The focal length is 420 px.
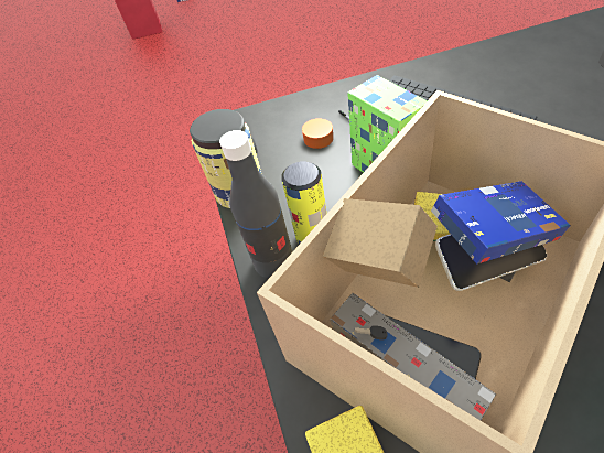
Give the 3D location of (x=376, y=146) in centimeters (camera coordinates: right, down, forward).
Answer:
(11.8, -12.6, 65.4)

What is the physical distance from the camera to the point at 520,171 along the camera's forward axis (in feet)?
1.855

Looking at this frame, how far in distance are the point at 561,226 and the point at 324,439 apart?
14.63 inches

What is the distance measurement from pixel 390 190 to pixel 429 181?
6.31 inches

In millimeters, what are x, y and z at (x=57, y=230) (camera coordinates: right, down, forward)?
(-877, 15, 1637)

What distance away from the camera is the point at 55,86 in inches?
90.46

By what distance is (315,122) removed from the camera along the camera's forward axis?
79.6cm

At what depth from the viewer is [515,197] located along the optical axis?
51.7 cm

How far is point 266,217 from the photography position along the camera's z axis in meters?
0.524

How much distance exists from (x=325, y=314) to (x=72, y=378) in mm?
1013

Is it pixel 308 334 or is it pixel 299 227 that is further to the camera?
pixel 299 227

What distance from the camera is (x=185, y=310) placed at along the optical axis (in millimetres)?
1345

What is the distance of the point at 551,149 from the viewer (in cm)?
51.3

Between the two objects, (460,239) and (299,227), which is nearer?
(460,239)

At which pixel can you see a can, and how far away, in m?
[304,197], 0.555 m

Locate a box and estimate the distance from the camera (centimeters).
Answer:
[381, 240], 41.6 centimeters

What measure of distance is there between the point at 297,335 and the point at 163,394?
0.911 m

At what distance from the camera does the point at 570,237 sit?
586mm
